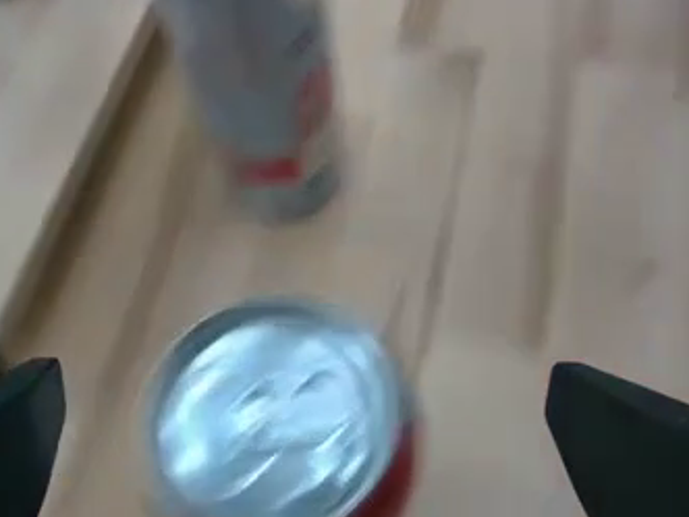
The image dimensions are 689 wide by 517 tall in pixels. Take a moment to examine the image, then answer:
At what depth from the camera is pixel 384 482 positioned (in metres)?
0.136

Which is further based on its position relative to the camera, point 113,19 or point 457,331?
point 113,19

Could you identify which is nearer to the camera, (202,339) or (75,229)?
(202,339)

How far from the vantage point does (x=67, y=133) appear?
0.935 feet

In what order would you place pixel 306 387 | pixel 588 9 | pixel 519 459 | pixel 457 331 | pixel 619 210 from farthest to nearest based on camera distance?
pixel 588 9 > pixel 619 210 > pixel 457 331 > pixel 519 459 > pixel 306 387

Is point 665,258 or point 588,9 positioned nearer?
point 665,258

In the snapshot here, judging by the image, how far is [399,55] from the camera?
0.353 m

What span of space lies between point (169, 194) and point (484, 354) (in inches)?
6.39

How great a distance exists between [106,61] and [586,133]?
222 mm

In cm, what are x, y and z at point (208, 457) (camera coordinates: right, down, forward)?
(-2.8, 4.1, 13.6)

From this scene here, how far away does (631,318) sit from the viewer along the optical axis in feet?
0.907

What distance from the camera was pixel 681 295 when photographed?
28.0cm

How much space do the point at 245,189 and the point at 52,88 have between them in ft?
0.347

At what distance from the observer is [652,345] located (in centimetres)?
27.1

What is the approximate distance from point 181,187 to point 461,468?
178 mm

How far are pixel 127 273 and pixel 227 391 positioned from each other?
0.174 m

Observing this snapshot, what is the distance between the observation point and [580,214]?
0.985 feet

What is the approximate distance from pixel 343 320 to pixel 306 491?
0.038 m

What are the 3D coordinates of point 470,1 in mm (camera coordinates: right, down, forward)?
(64, -135, 367)

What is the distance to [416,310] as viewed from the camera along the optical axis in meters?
0.283

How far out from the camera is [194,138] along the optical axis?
33.5 cm

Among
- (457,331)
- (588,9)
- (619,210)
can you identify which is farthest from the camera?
(588,9)

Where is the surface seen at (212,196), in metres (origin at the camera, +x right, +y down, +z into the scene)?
(-0.064, -0.030, 0.317)
